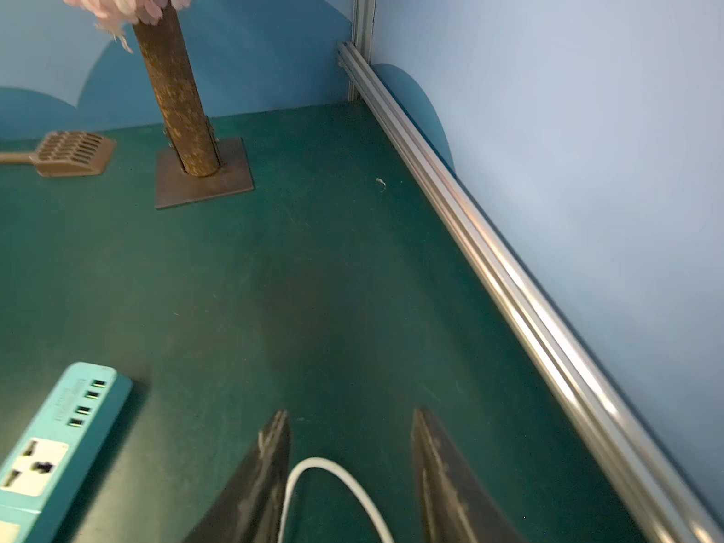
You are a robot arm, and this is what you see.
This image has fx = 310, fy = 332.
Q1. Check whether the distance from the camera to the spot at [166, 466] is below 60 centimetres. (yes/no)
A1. yes

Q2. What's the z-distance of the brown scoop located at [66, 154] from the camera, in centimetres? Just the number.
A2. 47.3

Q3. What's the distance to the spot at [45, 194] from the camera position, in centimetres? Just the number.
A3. 45.1

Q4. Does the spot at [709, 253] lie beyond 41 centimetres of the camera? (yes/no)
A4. no

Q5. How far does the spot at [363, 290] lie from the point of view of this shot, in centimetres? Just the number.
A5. 41.6

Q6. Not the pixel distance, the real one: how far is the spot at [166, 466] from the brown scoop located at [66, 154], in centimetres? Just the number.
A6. 49.8

